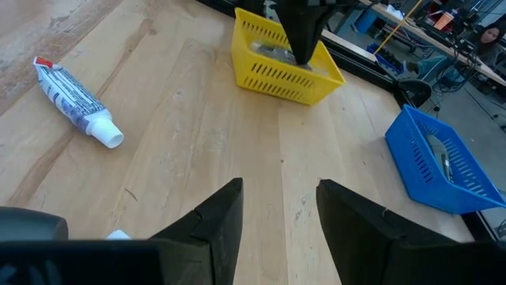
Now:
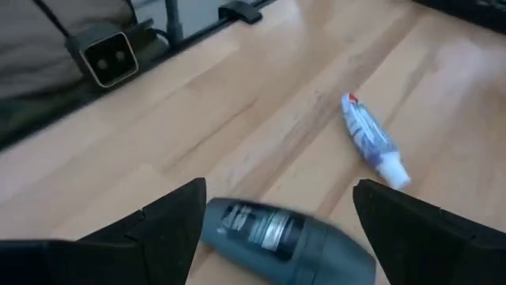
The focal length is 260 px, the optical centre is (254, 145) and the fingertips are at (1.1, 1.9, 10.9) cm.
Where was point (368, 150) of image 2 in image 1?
[72, 113]
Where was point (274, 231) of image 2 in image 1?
out of view
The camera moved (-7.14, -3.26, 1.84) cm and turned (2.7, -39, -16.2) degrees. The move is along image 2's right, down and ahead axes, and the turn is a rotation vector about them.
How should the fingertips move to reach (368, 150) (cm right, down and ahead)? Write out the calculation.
Match in image 1: (72, 113)
Lens distortion: small
Corrected for the turn = (72, 113) rotated by (-2.7, 39, 16.2) degrees = (282, 112)
Shift in x = 282 - 368 = -86 px
Pixels from centre = 282 - 254 = 28 px
Depth = (focal length · move right - pixels from centre · move ahead) / shift = (260 · (-7.14) - 28 · 1.84) / (-86) = (-1856.4 - 51.52) / (-86) = -1907.92 / (-86) = 22.2 cm
Right of the camera = (x - centre x) · depth / focal length = (368 - 254) · 22.2 / 260 = 9.7 cm
Down from the camera = (y - centre y) · depth / focal length = (150 - 145) · 22.2 / 260 = 0.4 cm
From the fingertips = (right, down, depth) - fingertips = (9.7, 0.4, 22.2) - (1.1, 1.9, 10.9) = (8.6, -1.5, 11.3) cm
Would closing now pinch that exact spot? no
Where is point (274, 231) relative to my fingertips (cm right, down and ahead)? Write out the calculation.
Match in image 1: out of view, so can't triangulate
Depth ≈ 14.8 cm
Right of the camera = (x - centre x) · depth / focal length = (274 - 254) · 14.8 / 260 = 1.1 cm
Down from the camera = (y - centre y) · depth / focal length = (231 - 145) · 14.8 / 260 = 4.9 cm
From the fingertips = (right, down, depth) - fingertips = (1.1, 4.9, 14.8) - (1.1, 1.9, 10.9) = (0.0, 3.0, 3.9) cm
Would closing now pinch that exact spot? no
